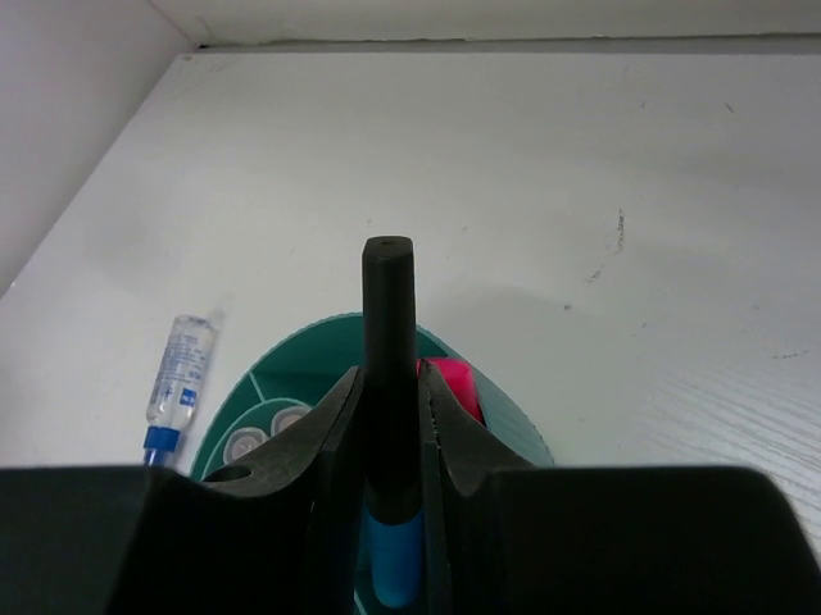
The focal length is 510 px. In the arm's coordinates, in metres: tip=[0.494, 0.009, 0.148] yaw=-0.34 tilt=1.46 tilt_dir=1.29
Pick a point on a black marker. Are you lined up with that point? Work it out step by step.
Black marker: at (389, 308)
Spot straight below the gripper: (529, 473)
Error right in the picture ≈ 0.017 m (measured parallel to the ground, though from here the point appears left of the landing spot)
Error up in the picture ≈ 0.001 m
Picture right, in the arm's axes = (cos(yaw), sin(yaw)) = (cos(-0.34), sin(-0.34)) = (0.943, -0.333)
Picture up, in the arm's axes = (-sin(yaw), cos(yaw)) = (0.333, 0.943)
Move = error right × picture right + error up × picture up = 0.017 × (0.943, -0.333) + 0.001 × (0.333, 0.943) = (0.016, -0.005) m
New position = tip + move = (0.494, 0.009) + (0.016, -0.005) = (0.510, 0.004) m
Distance to move = √(0.016² + (-0.005)²) = 0.017 m
Lined up (within 0.02 m)? 0.017 < 0.02, so yes
